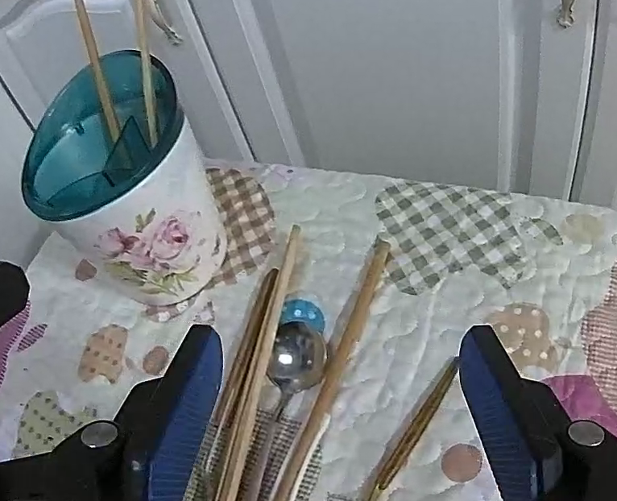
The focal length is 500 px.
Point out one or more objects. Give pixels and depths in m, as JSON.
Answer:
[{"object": "steel spoon", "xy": [297, 355], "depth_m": 0.278}, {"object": "gold fork", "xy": [392, 460], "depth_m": 0.243}, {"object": "holder", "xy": [134, 218], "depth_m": 0.271}]

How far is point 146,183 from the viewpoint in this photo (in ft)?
0.861

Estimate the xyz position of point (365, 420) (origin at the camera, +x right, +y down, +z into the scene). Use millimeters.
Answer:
(31, 95, 264)

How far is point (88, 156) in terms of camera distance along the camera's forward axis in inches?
13.06

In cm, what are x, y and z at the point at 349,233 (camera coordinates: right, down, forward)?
(2.9, -1.1, 34.5)

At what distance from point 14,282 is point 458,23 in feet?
1.491

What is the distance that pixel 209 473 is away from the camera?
0.264 metres

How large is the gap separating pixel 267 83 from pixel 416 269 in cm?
36.6

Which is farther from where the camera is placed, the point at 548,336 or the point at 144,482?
the point at 548,336

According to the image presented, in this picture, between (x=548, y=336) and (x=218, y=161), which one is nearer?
(x=548, y=336)

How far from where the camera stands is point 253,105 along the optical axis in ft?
2.039

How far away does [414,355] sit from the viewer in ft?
0.920

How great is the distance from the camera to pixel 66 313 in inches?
14.47

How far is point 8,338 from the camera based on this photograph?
0.366m

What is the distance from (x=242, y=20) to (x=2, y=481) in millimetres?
537

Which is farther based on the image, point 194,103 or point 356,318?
point 194,103

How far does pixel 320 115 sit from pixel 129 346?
388 mm

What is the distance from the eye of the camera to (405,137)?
59.3 cm
